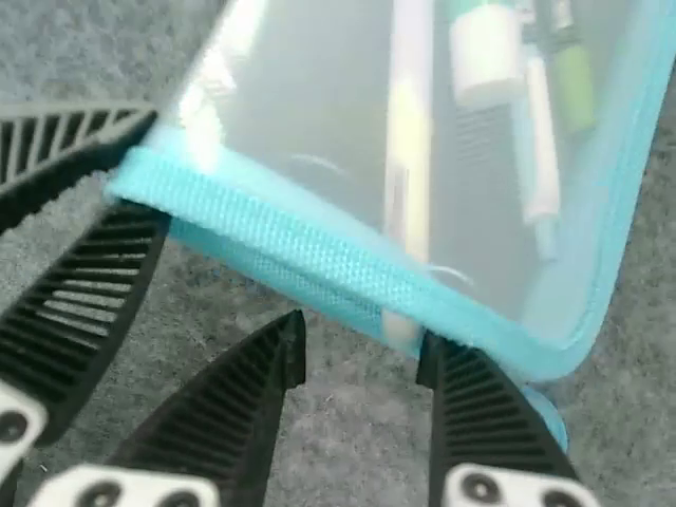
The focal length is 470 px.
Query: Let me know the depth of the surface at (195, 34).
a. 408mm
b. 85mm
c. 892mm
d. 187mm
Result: d. 187mm
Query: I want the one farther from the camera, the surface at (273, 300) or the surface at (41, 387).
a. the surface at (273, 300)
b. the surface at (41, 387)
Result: a. the surface at (273, 300)
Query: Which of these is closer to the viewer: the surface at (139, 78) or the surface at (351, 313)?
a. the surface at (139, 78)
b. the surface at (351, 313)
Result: b. the surface at (351, 313)
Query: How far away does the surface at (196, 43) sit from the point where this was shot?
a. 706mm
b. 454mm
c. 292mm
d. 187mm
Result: d. 187mm
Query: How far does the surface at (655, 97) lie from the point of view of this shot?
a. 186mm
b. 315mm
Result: a. 186mm
